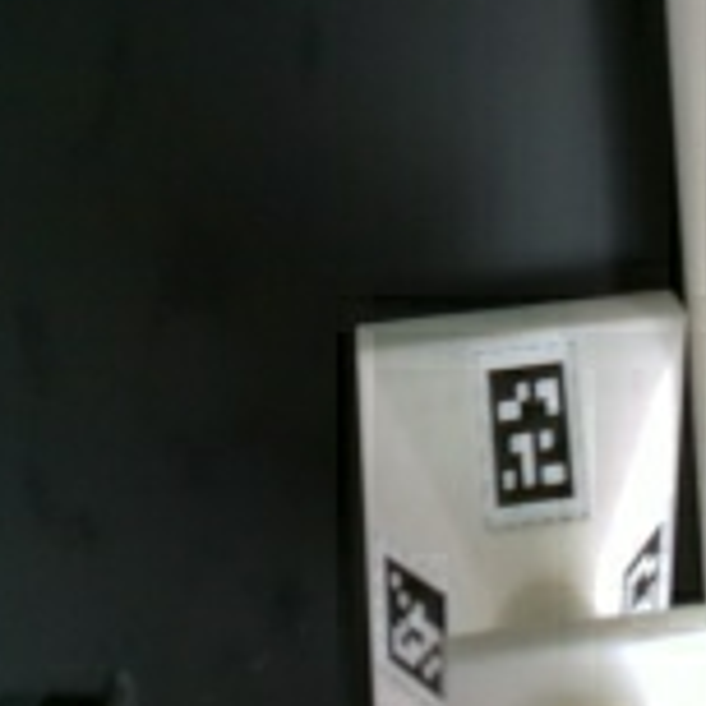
8 cm — is the point at column 491, row 528 closer than that to the camera? Write 1 for yes and 0 for no.
Answer: 0
40 cm — is the point at column 353, row 362 closer than that to the camera? Write 1 for yes and 0 for no.
Answer: 1
11 cm — is the point at column 149, row 597 closer than that to the camera? Write 1 for yes and 0 for no.
Answer: 0
10 cm — is the point at column 85, row 412 closer than that to the camera? Write 1 for yes and 0 for no.
Answer: 0
40 cm — is the point at column 606, row 477 closer than that to the camera? Write 1 for yes and 0 for no.
Answer: 1
10 cm — is the point at column 279, row 602 closer than that to the camera? Write 1 for yes and 0 for no.
Answer: 0
I'd like to know the distance between the point at column 353, row 362 and the point at column 48, row 380. Answer in a sentence.
Answer: They're about 7.9 cm apart.
